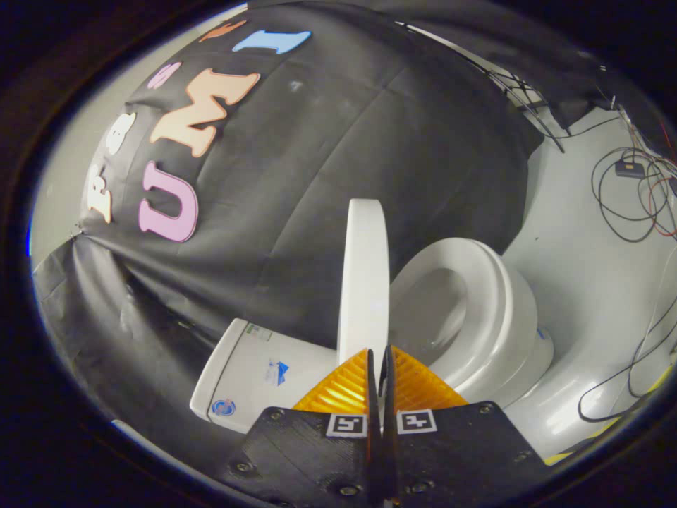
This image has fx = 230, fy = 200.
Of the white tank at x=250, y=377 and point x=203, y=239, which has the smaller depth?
white tank at x=250, y=377

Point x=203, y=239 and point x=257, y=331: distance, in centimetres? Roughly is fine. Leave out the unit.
45

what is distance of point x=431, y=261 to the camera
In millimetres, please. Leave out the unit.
374

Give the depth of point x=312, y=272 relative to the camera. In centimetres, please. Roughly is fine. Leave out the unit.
76

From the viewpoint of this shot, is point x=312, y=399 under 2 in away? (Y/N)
N

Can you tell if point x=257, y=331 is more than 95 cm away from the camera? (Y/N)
N

